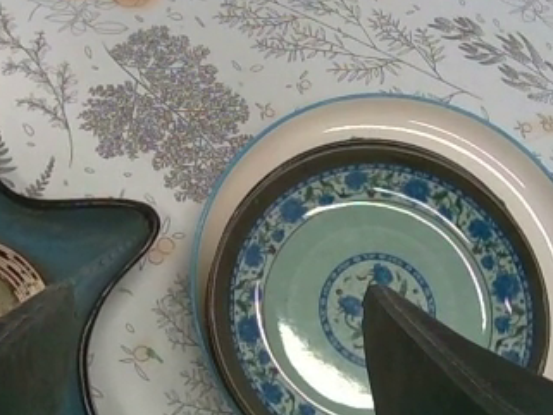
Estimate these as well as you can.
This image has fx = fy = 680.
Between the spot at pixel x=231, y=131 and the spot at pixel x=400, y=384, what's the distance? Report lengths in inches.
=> Estimated: 11.1 in.
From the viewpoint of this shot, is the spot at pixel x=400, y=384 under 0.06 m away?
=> No.
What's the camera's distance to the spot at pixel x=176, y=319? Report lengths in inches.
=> 13.8 in, roughly.
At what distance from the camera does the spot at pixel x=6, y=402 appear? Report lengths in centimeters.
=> Estimated at 10.1 cm.
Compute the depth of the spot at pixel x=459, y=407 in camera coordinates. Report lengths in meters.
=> It's 0.090 m away.
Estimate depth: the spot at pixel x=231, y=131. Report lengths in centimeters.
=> The spot at pixel x=231, y=131 sits about 38.7 cm away.
